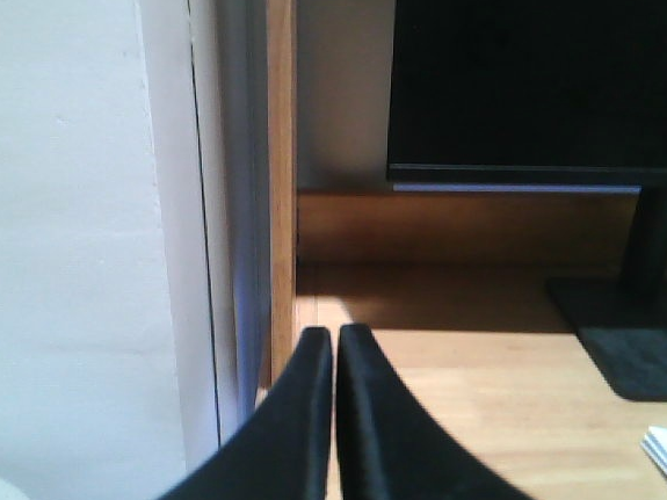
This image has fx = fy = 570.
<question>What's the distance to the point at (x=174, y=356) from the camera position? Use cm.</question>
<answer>41.0 cm.</answer>
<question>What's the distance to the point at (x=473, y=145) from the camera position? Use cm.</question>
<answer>40.8 cm.</answer>
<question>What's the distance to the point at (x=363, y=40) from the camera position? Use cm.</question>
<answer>57.6 cm.</answer>
